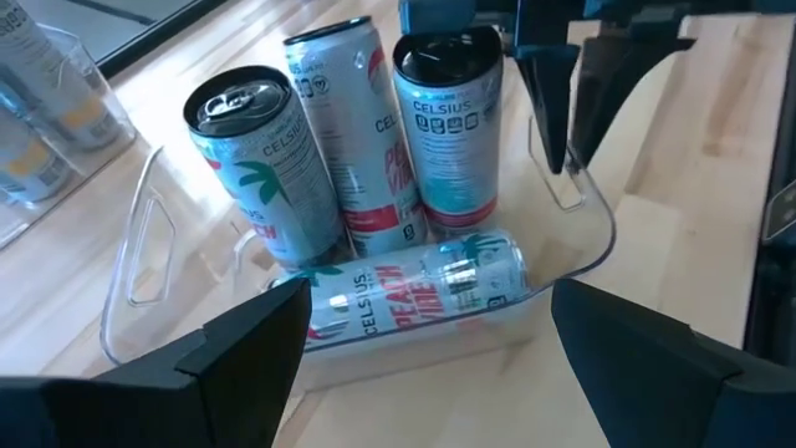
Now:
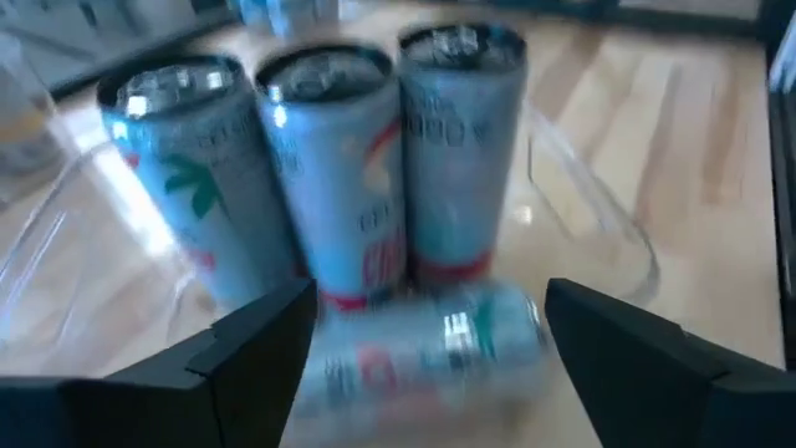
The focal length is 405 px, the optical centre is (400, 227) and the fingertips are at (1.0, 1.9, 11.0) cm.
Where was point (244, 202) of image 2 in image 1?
[297, 187]
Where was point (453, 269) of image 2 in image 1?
[461, 218]
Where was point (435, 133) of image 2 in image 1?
[438, 127]
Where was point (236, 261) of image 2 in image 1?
[293, 233]
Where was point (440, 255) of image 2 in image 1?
[448, 209]
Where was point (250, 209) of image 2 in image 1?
[302, 191]
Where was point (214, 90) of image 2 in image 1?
[271, 106]
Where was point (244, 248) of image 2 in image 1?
[298, 222]
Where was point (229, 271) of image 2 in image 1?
[286, 240]
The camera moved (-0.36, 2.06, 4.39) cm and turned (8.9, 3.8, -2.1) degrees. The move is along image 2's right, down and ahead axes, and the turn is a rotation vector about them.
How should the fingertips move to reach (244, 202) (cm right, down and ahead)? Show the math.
Same point in image 1: (297, 187)
Lens distortion: small
Corrected for the turn = (297, 187) rotated by (-8.9, -3.8, 2.1) degrees = (269, 246)
Parallax in y = 246 - 202 = 44 px
Pixels from centre = 246 - 227 = 19 px
Depth = (focal length * move down - pixels from centre * move ahead) / parallax = (405 * 2.06 - 19 * 4.39) / 44 = (834.3 - 83.41) / 44 = 750.89 / 44 = 17.1 cm
Right of the camera = (x - centre x) * depth / focal length = (244 - 400) * 17.1 / 405 = -6.6 cm
Down from the camera = (y - centre y) * depth / focal length = (202 - 227) * 17.1 / 405 = -1.1 cm
Offset = (right, down, depth) - fingertips = (-6.6, -1.1, 17.1) - (1.0, 1.9, 11.0) = (-7.6, -3.0, 6.1) cm
Between the fingers? no
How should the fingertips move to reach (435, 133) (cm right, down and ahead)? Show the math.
Same point in image 1: (438, 127)
Lens distortion: small
Corrected for the turn = (438, 127) rotated by (-8.9, -3.8, 2.1) degrees = (413, 193)
Parallax in y = 193 - 133 = 60 px
Pixels from centre = 193 - 227 = -34 px
Depth = (focal length * move down - pixels from centre * move ahead) / parallax = (405 * 2.06 - (-34) * 4.39) / 60 = (834.3 - (-149.26)) / 60 = 983.56 / 60 = 16.4 cm
Right of the camera = (x - centre x) * depth / focal length = (435 - 400) * 16.4 / 405 = 1.4 cm
Down from the camera = (y - centre y) * depth / focal length = (133 - 227) * 16.4 / 405 = -3.8 cm
Offset = (right, down, depth) - fingertips = (1.4, -3.8, 16.4) - (1.0, 1.9, 11.0) = (0.4, -5.7, 5.4) cm
Between the fingers? no
